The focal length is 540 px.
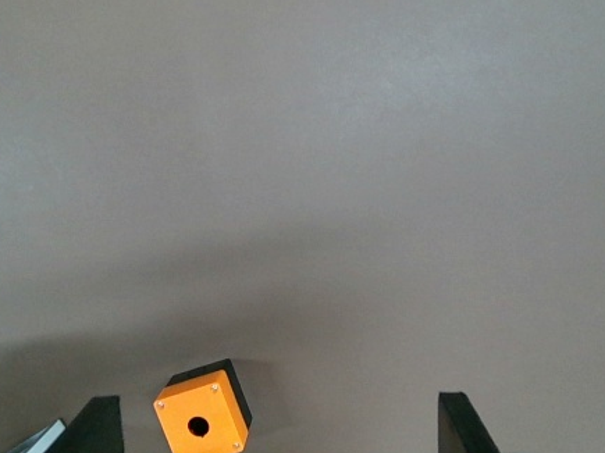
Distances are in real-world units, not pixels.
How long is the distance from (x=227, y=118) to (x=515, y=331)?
1.253 ft

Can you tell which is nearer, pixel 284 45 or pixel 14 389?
pixel 284 45

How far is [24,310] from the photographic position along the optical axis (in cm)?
61.2

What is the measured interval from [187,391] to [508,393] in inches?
13.55

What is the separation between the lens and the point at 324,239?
0.575 meters

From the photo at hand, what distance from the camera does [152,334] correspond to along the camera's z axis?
1.987 feet

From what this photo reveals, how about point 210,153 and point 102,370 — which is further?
point 102,370

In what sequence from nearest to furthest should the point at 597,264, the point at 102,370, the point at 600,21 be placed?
the point at 600,21 < the point at 597,264 < the point at 102,370

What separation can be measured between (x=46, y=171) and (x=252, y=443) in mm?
379

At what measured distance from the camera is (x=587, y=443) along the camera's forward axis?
591 mm

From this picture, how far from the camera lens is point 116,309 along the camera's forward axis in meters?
0.604

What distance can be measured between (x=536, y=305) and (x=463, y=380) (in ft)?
0.371

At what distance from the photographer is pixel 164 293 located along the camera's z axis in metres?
0.597

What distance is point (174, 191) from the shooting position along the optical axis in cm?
57.8

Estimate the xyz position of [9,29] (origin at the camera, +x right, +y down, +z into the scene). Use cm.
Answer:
(-30.8, -20.7, 56.2)

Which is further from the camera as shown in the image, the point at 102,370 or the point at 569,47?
the point at 102,370

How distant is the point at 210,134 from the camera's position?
56.5 cm

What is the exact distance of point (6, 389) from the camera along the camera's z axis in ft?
2.063

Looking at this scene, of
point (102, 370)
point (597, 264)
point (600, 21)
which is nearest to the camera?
point (600, 21)

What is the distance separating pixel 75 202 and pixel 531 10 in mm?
516

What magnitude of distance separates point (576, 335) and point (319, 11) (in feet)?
1.434

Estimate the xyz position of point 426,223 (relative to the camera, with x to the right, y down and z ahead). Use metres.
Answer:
(0.130, -0.004, 0.565)

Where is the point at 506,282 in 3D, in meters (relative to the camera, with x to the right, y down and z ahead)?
(0.218, 0.060, 0.569)
